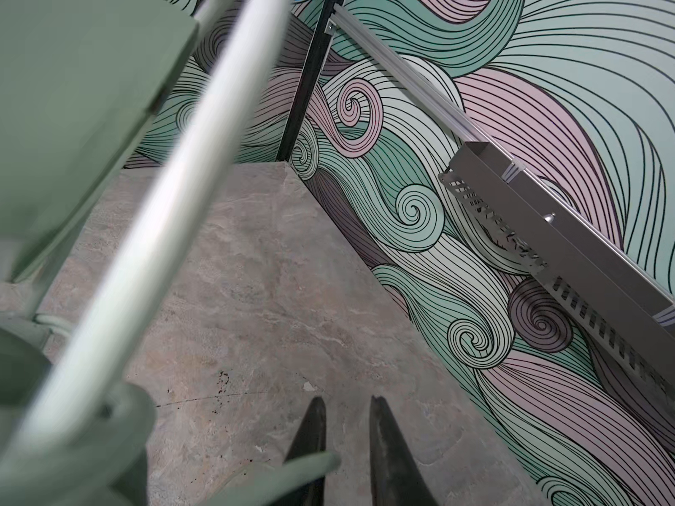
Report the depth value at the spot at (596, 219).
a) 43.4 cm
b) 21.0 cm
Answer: a
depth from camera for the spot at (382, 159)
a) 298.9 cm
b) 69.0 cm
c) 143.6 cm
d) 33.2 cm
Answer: b
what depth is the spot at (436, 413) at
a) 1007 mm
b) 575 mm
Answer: b
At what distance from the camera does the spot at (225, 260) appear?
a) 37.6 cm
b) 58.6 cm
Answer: b
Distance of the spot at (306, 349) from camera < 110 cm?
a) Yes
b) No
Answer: a
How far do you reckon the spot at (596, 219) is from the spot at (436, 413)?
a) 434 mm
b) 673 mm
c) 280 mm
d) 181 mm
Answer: a
